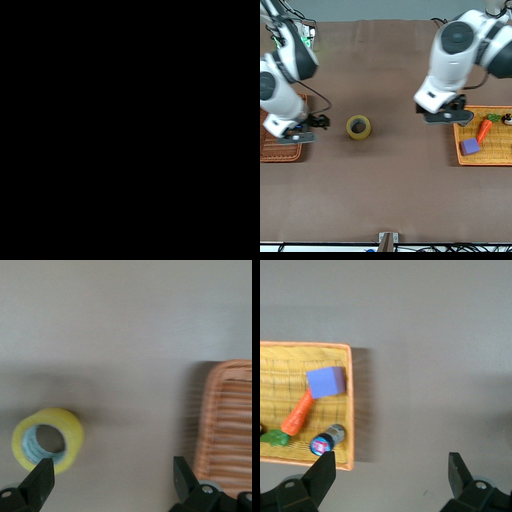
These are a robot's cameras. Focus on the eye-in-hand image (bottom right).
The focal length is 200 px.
Input: Lateral offset, tool tip to the small jar at pixel (327,441)?
Output: Approximately 15.4 cm to the left.
Input: camera to the small jar at pixel (327,441) distance pls
Output: Maybe 42.8 cm.
